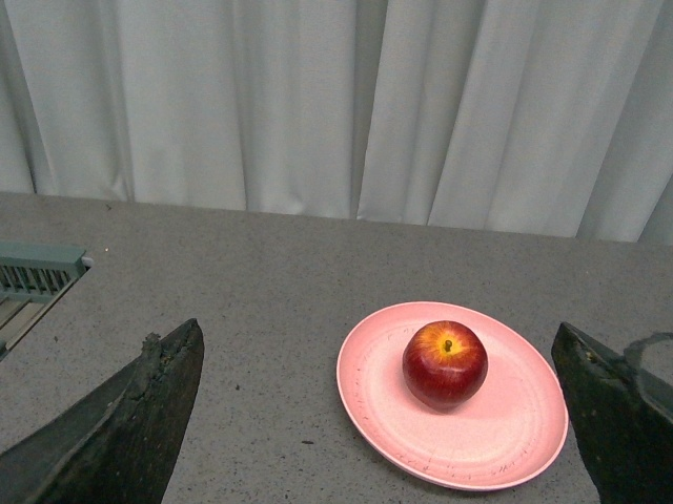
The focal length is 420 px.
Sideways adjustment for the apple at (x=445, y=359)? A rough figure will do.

Right 0.09m.

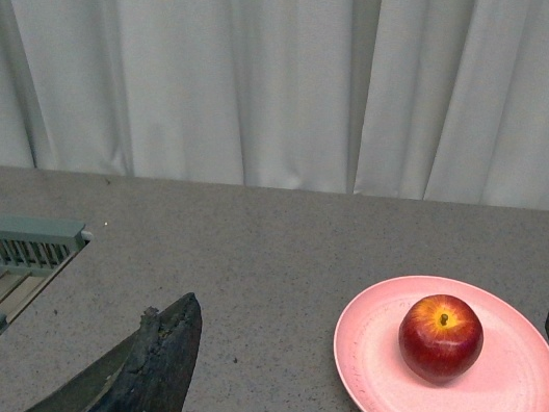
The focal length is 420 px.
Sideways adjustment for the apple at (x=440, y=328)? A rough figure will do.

Right 0.09m.

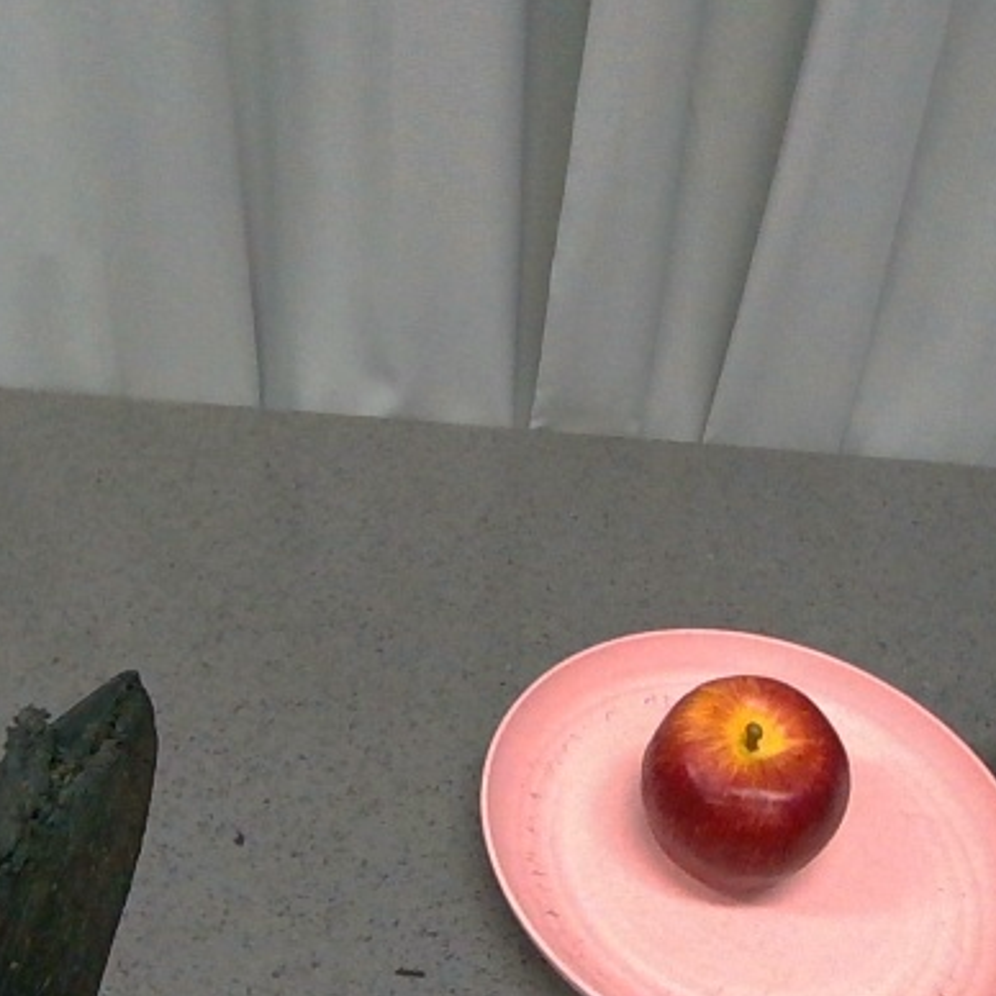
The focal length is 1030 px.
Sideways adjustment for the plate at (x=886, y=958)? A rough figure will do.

Right 0.15m.

